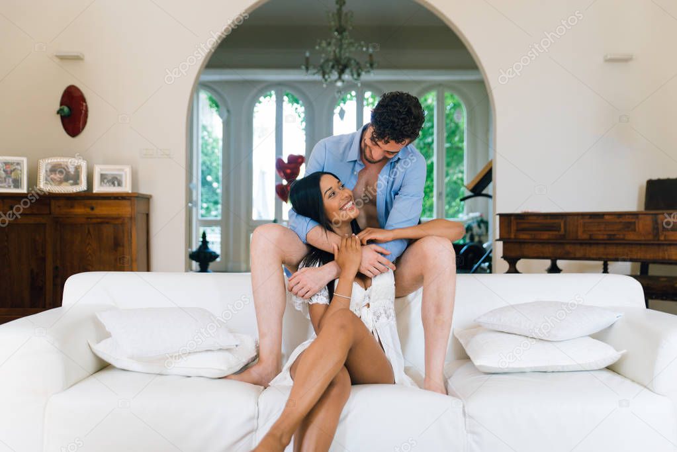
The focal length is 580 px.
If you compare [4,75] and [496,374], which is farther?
[4,75]

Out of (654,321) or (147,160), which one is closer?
(654,321)

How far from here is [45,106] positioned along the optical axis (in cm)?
450

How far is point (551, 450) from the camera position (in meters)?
1.51

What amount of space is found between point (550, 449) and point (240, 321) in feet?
3.46

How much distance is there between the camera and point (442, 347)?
1.76 meters

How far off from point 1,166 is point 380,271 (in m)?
3.58

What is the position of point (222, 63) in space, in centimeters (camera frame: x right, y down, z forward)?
(-168, -234, 834)

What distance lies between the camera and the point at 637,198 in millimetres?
4461

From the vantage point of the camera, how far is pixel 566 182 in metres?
4.44

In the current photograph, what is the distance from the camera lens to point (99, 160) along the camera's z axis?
4.48 meters

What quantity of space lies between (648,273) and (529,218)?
4.11ft

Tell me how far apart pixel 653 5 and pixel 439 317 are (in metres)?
3.89

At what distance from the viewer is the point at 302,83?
8.92m

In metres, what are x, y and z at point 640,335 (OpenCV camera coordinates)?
(0.89, 0.32, 1.71)

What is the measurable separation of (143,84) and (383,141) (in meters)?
3.10

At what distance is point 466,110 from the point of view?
8812 millimetres

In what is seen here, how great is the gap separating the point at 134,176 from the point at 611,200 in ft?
12.1

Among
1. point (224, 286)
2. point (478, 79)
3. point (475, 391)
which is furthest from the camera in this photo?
point (478, 79)

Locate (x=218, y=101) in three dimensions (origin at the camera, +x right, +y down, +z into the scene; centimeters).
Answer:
(-185, -191, 890)

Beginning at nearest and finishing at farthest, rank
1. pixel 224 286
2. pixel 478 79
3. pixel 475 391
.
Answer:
pixel 475 391
pixel 224 286
pixel 478 79

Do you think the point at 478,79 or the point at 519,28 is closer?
the point at 519,28

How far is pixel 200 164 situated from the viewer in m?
8.84
